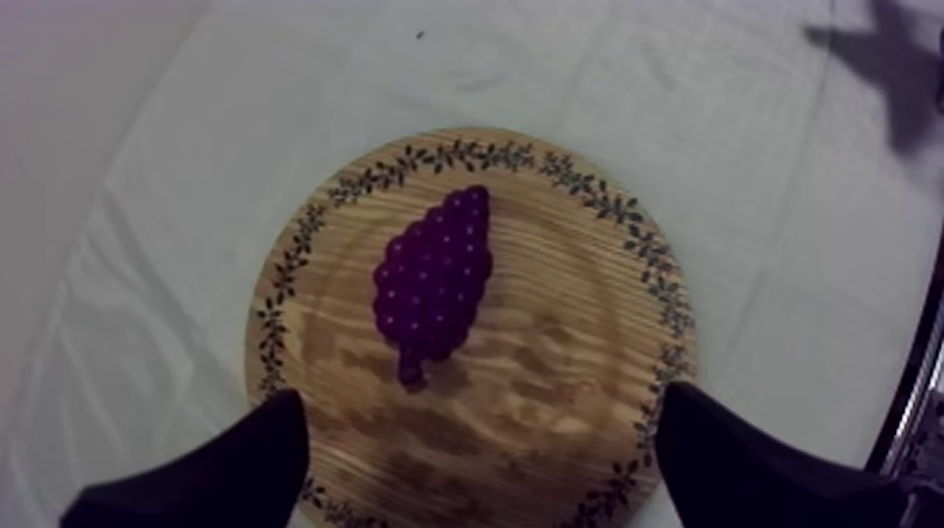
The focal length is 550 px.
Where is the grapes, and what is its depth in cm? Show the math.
Location: (434, 278)
Edges: (384, 257), (478, 304)
Span in pixels = √((478 - 384)² + (304 - 257)²) = 105 px
Real span ≈ 7.7 cm
Depth = focal length × real span / span in pixels = 550 × 7.7 / 105 = 40.3 cm
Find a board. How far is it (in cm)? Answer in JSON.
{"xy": [562, 381], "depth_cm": 35.5}
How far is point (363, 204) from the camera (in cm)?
41.0
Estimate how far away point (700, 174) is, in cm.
35.8
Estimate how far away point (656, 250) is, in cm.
35.2
